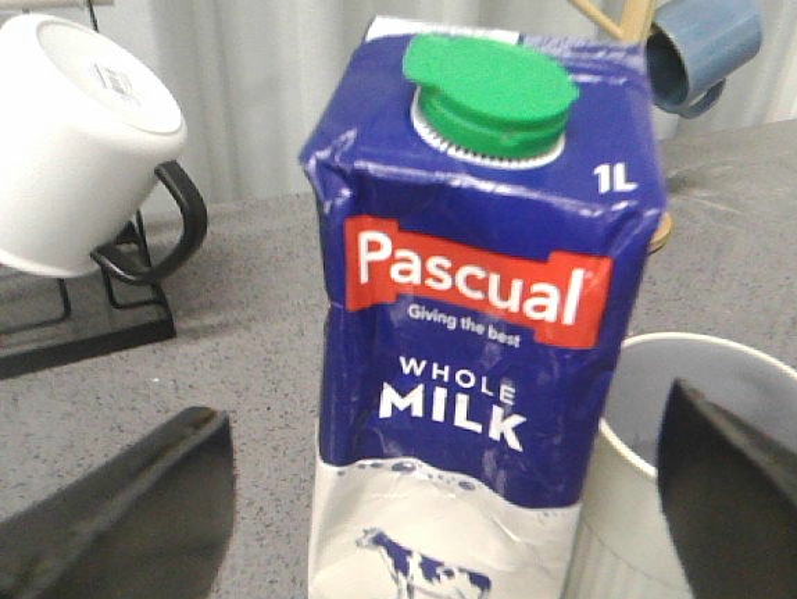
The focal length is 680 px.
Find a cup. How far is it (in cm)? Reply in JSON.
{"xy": [90, 124], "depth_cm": 28.6}
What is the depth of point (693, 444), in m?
0.10
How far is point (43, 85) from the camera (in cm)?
28.0
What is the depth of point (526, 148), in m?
0.13
